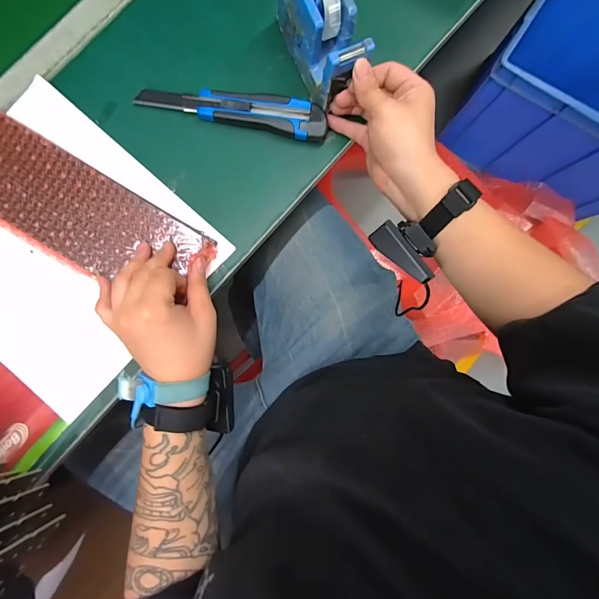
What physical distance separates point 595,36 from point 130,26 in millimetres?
1251

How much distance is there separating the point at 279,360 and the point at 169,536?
245mm

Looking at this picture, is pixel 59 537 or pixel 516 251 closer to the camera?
pixel 516 251

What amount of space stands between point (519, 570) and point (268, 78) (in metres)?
0.454

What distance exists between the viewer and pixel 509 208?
3.580ft

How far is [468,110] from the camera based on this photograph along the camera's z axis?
3.293 feet

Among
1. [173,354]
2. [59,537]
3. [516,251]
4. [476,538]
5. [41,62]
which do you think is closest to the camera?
[476,538]

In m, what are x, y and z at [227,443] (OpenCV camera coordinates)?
(-0.105, 0.205, 0.489)

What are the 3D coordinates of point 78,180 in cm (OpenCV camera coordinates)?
(-23.0, -12.3, 33.7)

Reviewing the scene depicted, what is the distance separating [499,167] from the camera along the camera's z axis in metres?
1.104

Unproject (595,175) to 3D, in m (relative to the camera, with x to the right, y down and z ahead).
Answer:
(0.773, -0.327, 0.953)

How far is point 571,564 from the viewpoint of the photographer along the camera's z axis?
0.139m

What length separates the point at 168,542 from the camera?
1.022ft

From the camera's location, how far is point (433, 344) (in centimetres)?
106.4

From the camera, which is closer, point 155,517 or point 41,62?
point 155,517

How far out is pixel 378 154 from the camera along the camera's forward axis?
333mm

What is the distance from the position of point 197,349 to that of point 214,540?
20.1cm

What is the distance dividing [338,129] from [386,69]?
0.230 feet

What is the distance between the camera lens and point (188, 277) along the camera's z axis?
32.9 cm

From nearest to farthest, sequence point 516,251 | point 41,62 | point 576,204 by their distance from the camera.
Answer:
1. point 516,251
2. point 41,62
3. point 576,204

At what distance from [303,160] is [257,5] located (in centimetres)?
18.8

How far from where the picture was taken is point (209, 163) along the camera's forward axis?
378 millimetres

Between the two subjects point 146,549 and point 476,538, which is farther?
point 146,549
